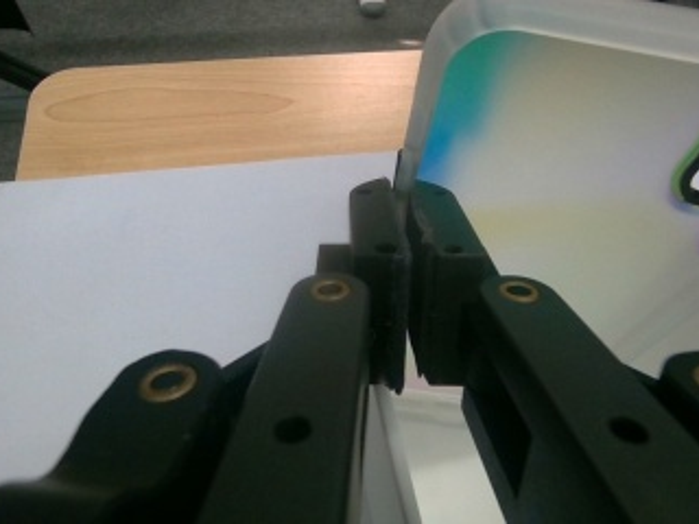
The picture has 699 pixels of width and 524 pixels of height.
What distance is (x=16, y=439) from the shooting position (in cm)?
17.3

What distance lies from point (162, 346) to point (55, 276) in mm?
57

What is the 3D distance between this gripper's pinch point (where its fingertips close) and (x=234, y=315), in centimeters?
11.1

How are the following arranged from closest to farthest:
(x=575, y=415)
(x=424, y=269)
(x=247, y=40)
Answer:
(x=575, y=415) → (x=424, y=269) → (x=247, y=40)

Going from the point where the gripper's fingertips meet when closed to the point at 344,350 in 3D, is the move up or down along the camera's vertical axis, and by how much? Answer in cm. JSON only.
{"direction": "down", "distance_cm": 1.7}

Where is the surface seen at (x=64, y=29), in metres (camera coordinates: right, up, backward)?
(-0.690, 0.565, -1.165)

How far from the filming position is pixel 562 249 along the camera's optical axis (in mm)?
157

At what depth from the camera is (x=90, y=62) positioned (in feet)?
3.690

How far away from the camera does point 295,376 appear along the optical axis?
62mm

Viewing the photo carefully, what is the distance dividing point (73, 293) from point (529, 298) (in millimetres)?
189

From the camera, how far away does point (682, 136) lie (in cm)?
11.8

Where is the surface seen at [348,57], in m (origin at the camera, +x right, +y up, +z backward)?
(0.000, 0.132, -0.305)

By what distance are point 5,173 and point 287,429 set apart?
122.8 cm

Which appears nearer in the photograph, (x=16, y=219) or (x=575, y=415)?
(x=575, y=415)

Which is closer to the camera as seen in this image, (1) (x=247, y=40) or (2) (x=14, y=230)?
(2) (x=14, y=230)

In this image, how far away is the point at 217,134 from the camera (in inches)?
10.66

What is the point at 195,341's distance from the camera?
0.634 feet

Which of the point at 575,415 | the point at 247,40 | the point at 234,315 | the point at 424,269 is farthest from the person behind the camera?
the point at 247,40

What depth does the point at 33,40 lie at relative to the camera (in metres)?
1.140

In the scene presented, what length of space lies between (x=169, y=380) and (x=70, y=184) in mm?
200

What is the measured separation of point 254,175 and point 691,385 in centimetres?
20.4

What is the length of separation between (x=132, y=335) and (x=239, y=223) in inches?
2.58

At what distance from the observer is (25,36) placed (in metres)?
1.143

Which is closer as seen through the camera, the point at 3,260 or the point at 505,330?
the point at 505,330

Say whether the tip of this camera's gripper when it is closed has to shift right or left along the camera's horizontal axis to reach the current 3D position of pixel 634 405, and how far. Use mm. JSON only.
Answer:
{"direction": "right", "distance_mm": 26}

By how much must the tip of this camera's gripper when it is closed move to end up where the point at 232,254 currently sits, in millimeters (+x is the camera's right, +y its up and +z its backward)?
(-60, -1, -105)

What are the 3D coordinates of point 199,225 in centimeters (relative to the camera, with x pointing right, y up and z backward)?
(-6.8, 1.6, -21.8)
